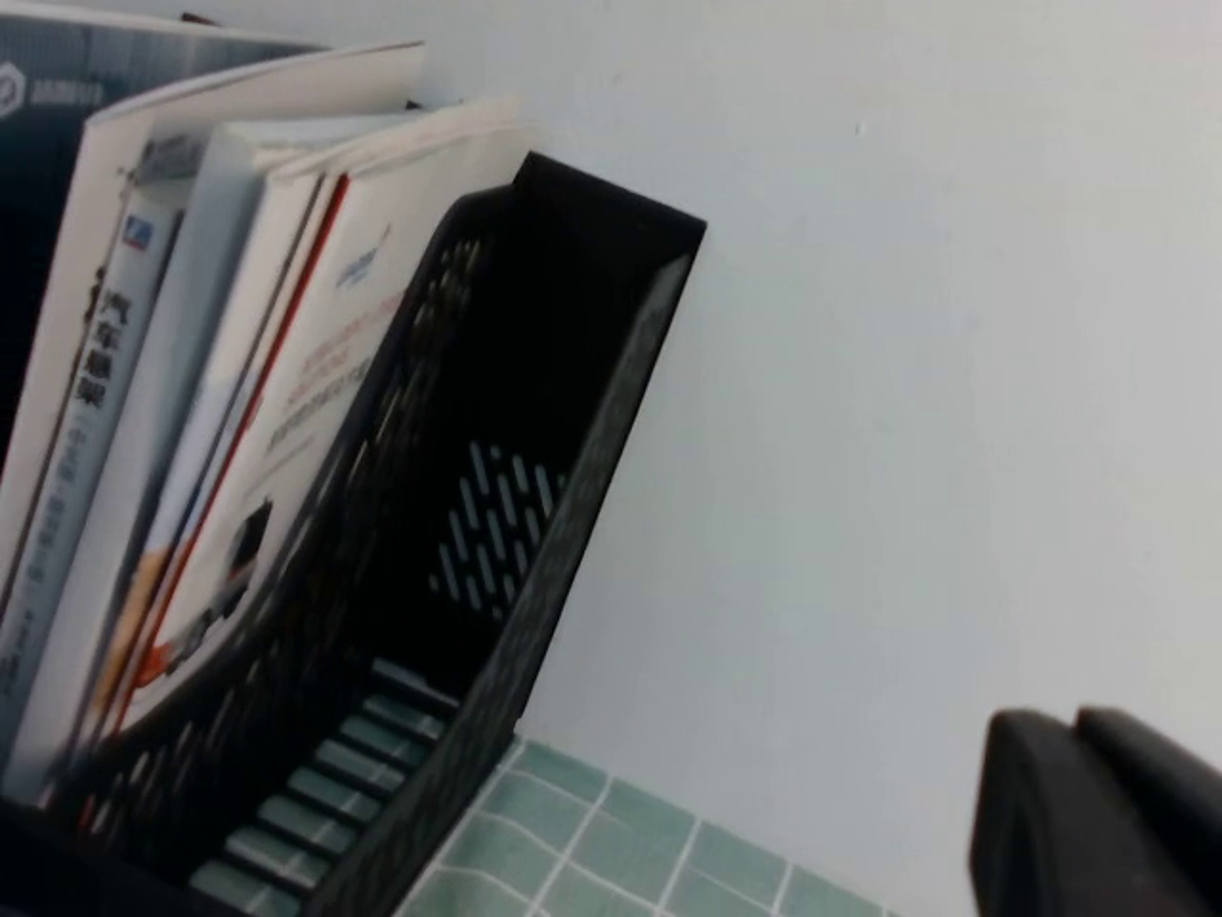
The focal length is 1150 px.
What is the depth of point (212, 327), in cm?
31.1
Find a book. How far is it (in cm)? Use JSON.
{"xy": [117, 329], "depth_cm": 31.8}
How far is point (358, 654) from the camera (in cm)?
58.4
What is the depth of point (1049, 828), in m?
0.09
